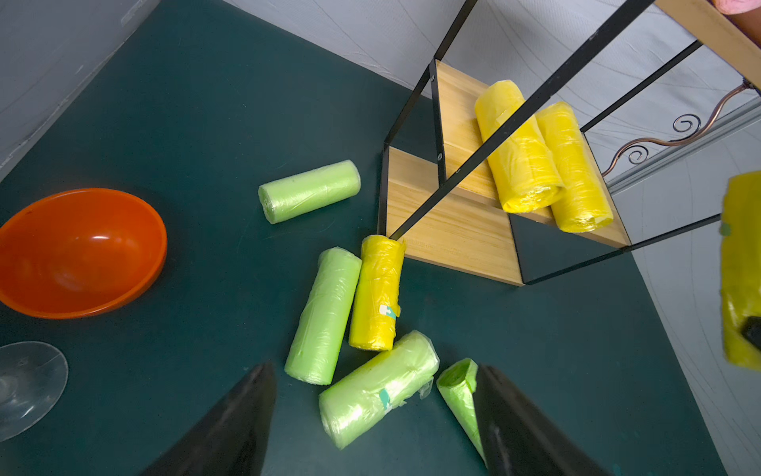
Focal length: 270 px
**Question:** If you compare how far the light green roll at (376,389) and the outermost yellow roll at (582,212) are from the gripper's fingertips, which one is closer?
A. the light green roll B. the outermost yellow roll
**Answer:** A

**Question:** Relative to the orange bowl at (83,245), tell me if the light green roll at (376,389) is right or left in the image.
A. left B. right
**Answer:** B

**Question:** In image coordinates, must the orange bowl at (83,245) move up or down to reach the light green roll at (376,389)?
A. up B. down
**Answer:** B

